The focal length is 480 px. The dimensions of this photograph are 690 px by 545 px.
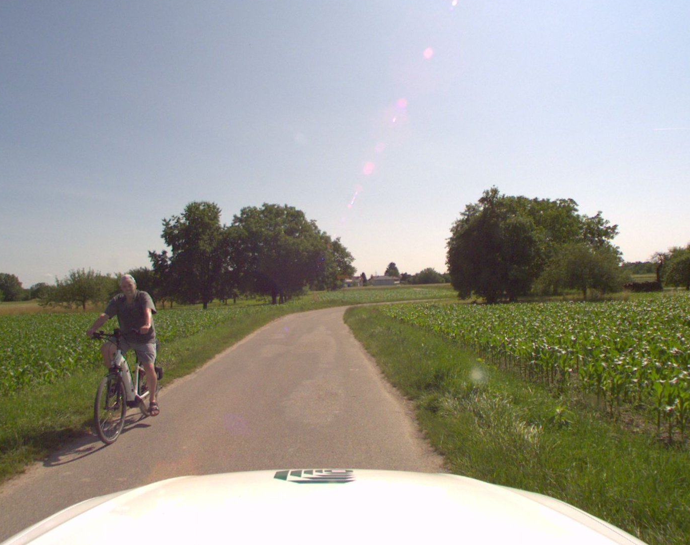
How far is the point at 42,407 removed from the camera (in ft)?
18.5

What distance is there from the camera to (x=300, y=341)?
549 inches

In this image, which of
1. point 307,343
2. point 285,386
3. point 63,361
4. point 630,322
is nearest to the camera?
point 285,386

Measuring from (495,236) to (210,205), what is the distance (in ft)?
119

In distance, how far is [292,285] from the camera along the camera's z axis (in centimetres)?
5637

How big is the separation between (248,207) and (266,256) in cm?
1075

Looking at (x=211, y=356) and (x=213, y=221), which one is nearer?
(x=211, y=356)

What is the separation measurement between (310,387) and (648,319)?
55.9 ft

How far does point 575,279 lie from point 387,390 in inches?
1339

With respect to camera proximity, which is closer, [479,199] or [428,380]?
[428,380]

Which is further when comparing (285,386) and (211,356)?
(211,356)

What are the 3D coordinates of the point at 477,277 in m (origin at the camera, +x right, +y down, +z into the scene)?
(11.10, 0.49, 42.52)

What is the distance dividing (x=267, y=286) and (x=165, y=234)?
603 inches

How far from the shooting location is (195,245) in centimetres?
5692

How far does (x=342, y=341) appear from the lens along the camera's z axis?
13976 millimetres

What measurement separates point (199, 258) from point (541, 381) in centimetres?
5337

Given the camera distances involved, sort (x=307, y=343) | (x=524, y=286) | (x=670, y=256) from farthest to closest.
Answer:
1. (x=670, y=256)
2. (x=524, y=286)
3. (x=307, y=343)

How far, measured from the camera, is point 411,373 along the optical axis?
7.41 meters

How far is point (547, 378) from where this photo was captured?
8218 millimetres

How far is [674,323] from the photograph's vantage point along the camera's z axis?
17.8 metres

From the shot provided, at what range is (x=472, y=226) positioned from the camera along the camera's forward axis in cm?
4477

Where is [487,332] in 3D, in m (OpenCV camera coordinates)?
(3.68, 1.56, 13.10)

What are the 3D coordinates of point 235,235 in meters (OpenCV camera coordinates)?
(-12.58, -4.07, 54.13)
